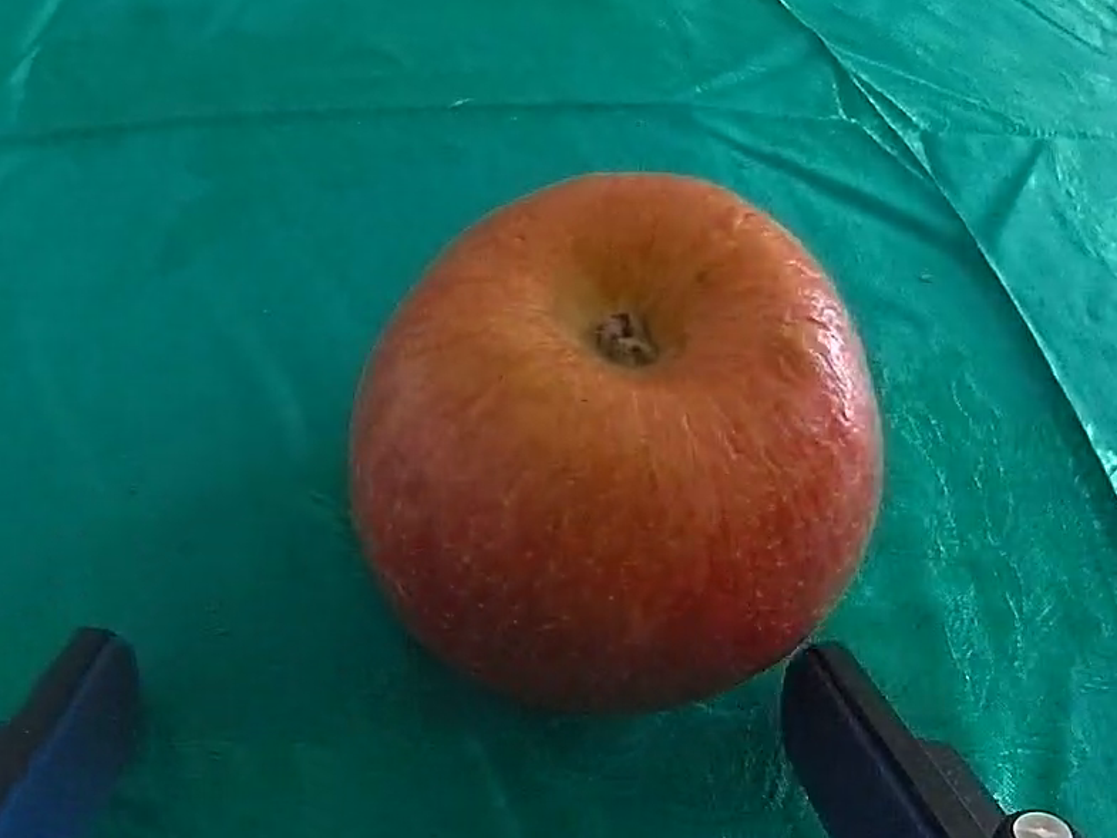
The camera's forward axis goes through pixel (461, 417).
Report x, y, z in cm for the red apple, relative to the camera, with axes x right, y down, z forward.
(1.5, 0.3, 8.0)
